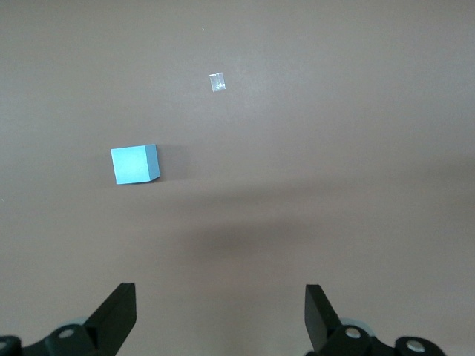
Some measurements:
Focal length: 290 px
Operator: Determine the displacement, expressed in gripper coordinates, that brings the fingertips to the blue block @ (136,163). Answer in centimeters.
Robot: left by 16.3 cm, then up by 6.4 cm, then forward by 32.0 cm
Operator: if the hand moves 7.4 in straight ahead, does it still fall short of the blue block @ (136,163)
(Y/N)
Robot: Y
